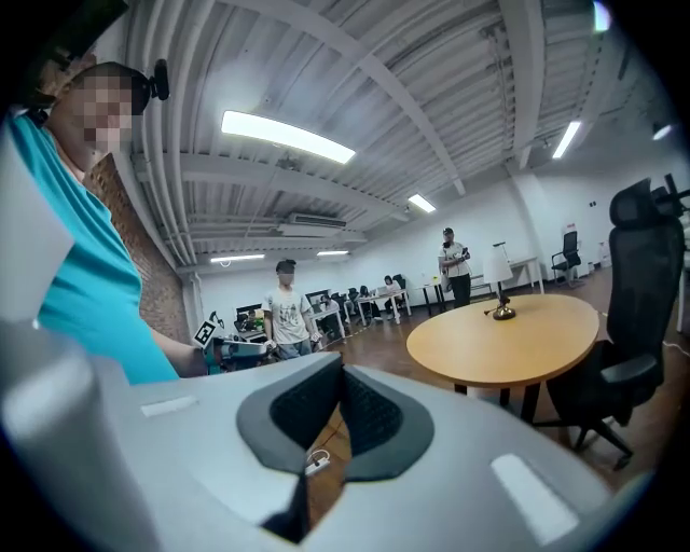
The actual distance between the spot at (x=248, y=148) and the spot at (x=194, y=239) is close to 198 centimetres.
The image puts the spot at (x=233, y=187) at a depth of 181 centimetres.
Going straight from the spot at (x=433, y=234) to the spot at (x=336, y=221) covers 233 centimetres.
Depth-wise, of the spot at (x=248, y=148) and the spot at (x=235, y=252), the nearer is the spot at (x=248, y=148).
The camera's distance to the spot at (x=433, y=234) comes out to 356 centimetres.
